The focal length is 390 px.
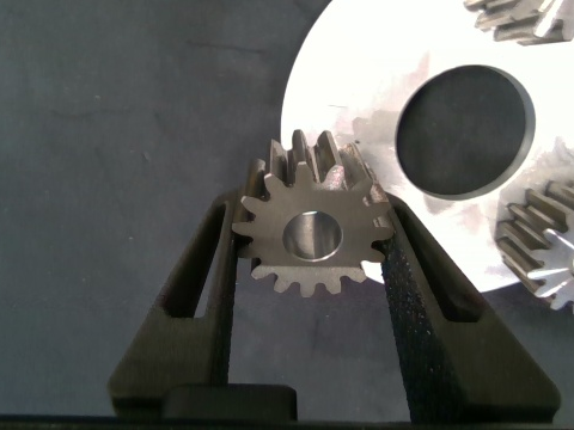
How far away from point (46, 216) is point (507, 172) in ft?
0.660

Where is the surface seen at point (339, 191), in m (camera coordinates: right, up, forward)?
(0.013, 0.006, 0.097)

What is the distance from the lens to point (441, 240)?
0.163 meters

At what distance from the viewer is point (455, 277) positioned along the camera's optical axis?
87 mm

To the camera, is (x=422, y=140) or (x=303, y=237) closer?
(x=303, y=237)

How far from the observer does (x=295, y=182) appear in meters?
0.095

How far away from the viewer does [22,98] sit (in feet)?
0.513

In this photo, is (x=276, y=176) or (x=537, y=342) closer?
(x=276, y=176)

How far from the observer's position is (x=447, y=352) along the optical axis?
0.071 m

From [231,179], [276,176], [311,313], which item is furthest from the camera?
[311,313]

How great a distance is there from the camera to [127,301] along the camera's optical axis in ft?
0.626

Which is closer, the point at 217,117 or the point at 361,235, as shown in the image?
the point at 361,235

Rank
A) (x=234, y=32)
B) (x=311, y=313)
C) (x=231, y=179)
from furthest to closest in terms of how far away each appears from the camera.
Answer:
1. (x=311, y=313)
2. (x=231, y=179)
3. (x=234, y=32)

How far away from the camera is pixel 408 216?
0.344ft

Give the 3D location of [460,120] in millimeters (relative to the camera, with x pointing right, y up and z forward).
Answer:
(67, 37, 151)

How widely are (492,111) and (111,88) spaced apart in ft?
0.489

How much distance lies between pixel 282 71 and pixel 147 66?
0.053 metres

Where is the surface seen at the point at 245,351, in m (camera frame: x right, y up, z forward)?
(-0.021, -0.070, 0.198)

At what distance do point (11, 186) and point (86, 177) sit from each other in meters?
0.038

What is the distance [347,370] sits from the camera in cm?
19.9

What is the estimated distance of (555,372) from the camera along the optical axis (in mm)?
193

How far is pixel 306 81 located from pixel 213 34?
3.9 centimetres

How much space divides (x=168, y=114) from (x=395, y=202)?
0.098 meters
